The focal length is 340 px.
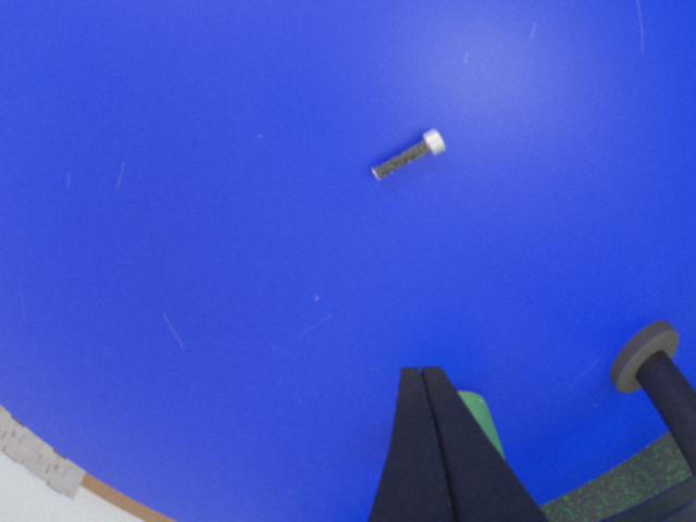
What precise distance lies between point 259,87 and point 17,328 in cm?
35.6

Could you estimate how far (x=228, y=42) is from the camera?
0.14 metres

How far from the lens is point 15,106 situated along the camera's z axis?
0.14m

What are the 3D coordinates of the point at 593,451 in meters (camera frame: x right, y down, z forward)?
(0.379, 0.295, 0.378)

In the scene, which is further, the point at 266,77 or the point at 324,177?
the point at 324,177

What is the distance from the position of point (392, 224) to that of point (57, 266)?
0.26 meters

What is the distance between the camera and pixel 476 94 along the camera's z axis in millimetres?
155

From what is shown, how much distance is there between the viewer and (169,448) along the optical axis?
0.33m

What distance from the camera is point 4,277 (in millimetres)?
208

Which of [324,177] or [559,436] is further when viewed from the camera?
[559,436]

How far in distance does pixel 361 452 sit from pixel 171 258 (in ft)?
0.87

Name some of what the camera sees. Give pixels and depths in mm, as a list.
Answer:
- bolt (411,153): 163 mm

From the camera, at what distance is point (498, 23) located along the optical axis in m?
0.14

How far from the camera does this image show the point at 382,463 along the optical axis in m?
0.33

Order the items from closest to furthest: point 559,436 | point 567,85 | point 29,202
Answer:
point 567,85, point 29,202, point 559,436

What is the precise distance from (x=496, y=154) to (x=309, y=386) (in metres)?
0.21

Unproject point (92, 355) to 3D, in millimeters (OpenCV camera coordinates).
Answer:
(-237, 88, 250)

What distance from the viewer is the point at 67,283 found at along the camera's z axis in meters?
0.21
